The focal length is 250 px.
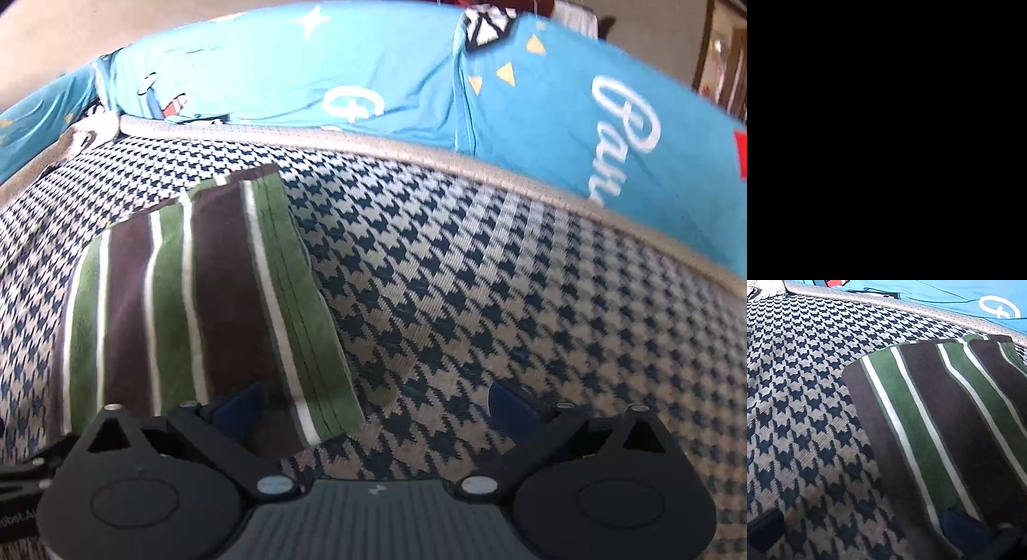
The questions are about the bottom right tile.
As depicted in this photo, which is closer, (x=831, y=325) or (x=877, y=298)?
(x=831, y=325)

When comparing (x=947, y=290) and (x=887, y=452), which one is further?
(x=947, y=290)

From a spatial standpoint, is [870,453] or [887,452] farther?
[870,453]

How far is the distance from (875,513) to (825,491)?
4.0 cm

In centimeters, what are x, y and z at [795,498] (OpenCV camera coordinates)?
(-6.4, 5.5, 16.6)

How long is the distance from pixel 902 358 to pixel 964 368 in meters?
0.063

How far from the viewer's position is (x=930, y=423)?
0.672 feet

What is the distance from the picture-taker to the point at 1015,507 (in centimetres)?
15.8

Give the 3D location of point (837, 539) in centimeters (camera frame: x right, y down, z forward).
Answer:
(-3.1, 7.6, 14.7)

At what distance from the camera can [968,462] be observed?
183 mm

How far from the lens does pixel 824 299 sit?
1.586 ft

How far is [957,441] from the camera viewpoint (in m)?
0.194

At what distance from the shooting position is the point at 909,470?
0.172 m

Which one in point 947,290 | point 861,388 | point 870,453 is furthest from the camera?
point 947,290

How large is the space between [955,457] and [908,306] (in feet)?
1.177

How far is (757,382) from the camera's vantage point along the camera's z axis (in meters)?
0.264

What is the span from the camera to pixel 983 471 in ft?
0.582

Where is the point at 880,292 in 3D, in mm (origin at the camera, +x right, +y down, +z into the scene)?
(-9, -272, 494)

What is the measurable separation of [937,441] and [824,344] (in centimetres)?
22.6

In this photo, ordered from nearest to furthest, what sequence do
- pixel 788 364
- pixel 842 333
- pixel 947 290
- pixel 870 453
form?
pixel 870 453 < pixel 788 364 < pixel 842 333 < pixel 947 290

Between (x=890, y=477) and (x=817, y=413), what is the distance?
102 millimetres

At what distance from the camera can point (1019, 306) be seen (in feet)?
1.293

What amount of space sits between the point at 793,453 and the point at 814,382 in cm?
10.2
